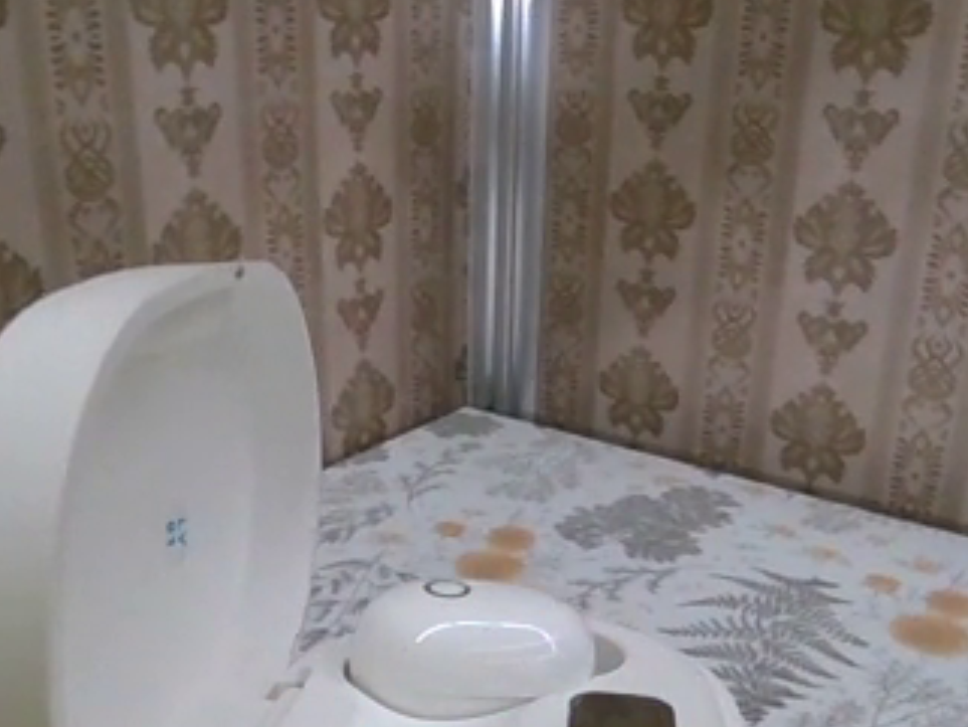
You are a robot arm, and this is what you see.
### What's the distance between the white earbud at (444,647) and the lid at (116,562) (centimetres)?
2.7 centimetres.

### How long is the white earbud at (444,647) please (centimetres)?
2.0 centimetres.

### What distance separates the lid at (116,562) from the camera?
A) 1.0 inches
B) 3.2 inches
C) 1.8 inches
B

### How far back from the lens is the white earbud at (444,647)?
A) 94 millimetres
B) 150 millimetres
A

